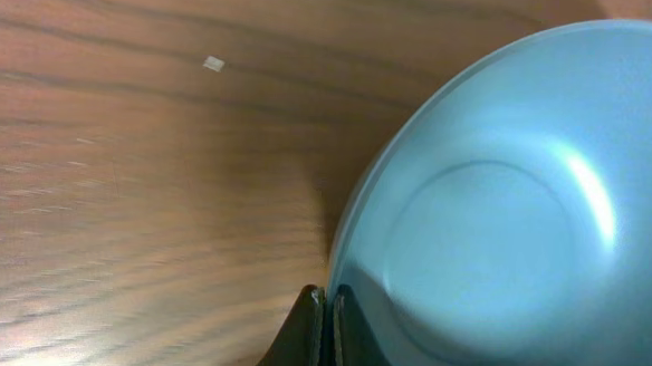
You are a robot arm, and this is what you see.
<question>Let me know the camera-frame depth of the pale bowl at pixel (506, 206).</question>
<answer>13.9 centimetres.</answer>
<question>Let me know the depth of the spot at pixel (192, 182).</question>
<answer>12.9 centimetres.</answer>
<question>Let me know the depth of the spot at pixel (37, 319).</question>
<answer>11.7 centimetres.</answer>
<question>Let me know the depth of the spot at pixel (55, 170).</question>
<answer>11.6 centimetres.</answer>
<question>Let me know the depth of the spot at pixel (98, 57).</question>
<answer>11.8 centimetres.</answer>
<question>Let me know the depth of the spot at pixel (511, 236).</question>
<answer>14.0 centimetres.</answer>
